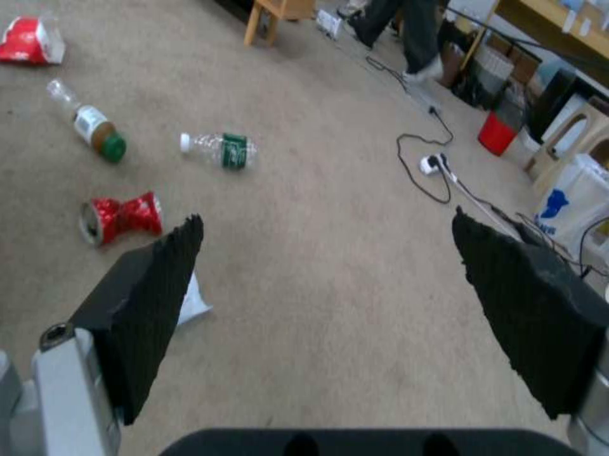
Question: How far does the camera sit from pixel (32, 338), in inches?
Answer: Looks like 15.2 inches.

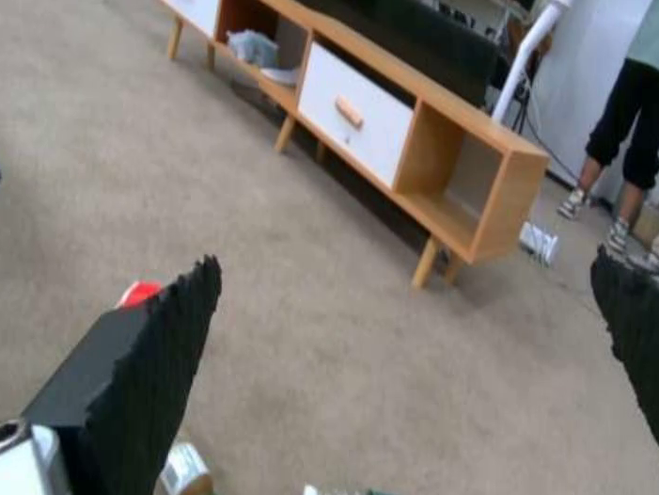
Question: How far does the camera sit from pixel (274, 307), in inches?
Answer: Looks like 40.2 inches.

